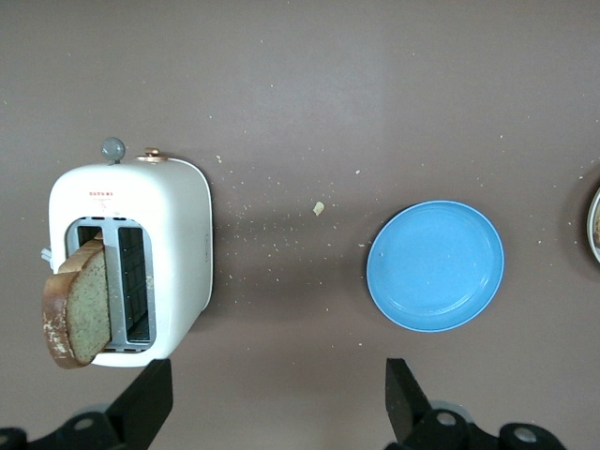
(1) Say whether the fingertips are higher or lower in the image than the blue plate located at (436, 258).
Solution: lower
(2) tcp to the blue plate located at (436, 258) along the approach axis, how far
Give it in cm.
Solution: 37.3 cm
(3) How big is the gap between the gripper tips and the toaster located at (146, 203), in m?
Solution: 0.260 m
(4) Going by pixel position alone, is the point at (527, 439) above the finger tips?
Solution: no
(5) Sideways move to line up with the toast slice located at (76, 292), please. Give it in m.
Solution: left by 0.194 m
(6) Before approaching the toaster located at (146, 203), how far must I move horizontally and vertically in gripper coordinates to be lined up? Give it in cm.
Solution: left by 14.6 cm and up by 7.0 cm
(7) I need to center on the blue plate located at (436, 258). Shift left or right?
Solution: right
